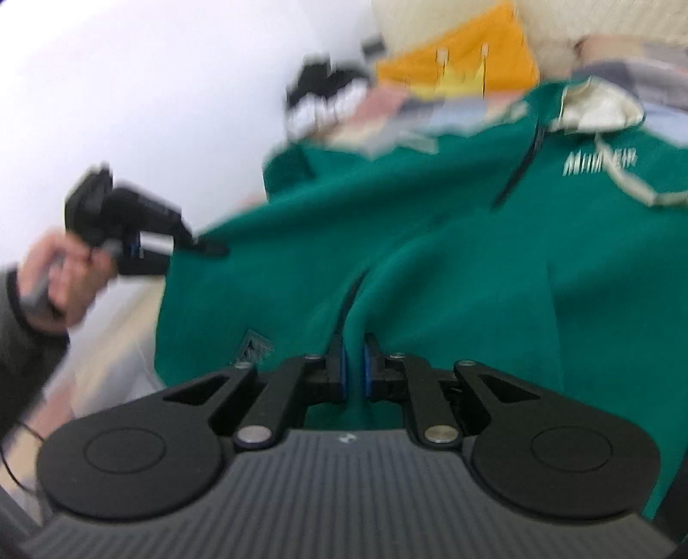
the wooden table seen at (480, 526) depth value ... not in frame
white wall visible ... yes
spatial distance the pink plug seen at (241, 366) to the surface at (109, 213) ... not in this picture
